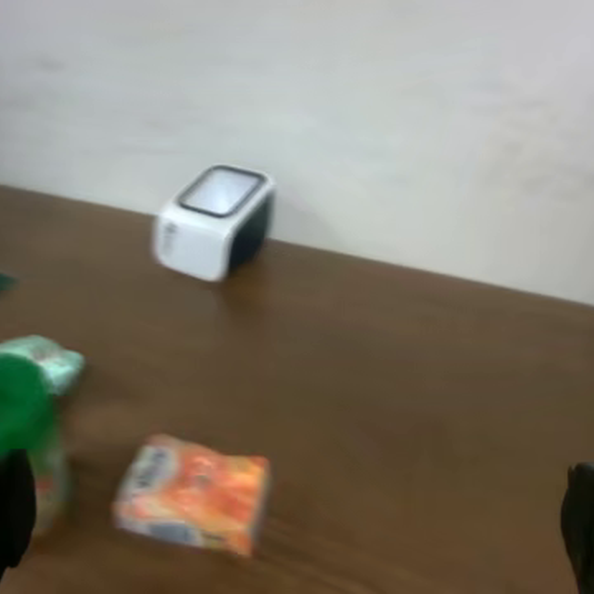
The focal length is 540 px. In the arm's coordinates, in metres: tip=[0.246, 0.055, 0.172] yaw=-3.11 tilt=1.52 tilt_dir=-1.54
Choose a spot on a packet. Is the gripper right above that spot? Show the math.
Packet: at (188, 502)
Where the gripper would land: below the picture
Gap right in the picture ≈ -0.041 m
Gap up in the picture ≈ 0.135 m
Picture right, in the arm's axes = (cos(yaw), sin(yaw)) = (cos(-3.11), sin(-3.11)) = (-1.000, -0.032)
Picture up, in the arm's axes = (-sin(yaw), cos(yaw)) = (0.032, -1.000)
Move = gap right × picture right + gap up × picture up = -0.041 × (-1.000, -0.032) + 0.135 × (0.032, -1.000) = (0.045, -0.134) m
New position = tip + move = (0.246, 0.055) + (0.045, -0.134) = (0.291, -0.079) m
Distance to move = √(0.045² + (-0.134)²) = 0.141 m
Lined up (within 0.02 m)? 0.141 ≥ 0.02, so no
